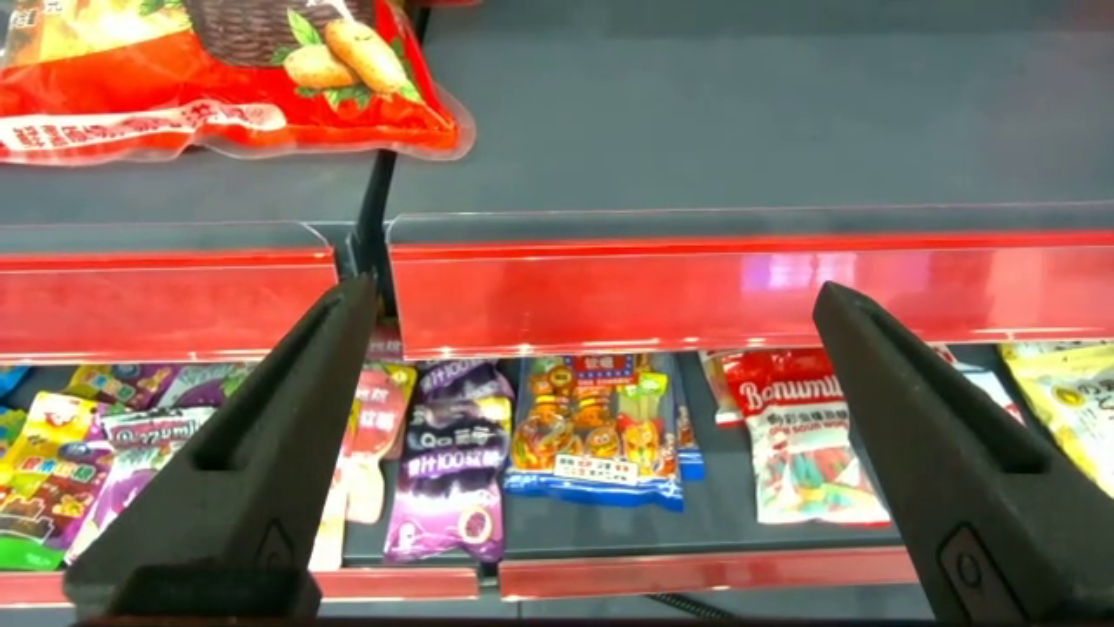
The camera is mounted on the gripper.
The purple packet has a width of 8.9 centimetres.
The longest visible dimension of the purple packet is 13.2 centimetres.
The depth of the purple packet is 50.4 centimetres.
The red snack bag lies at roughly 19.4 centimetres from the camera.
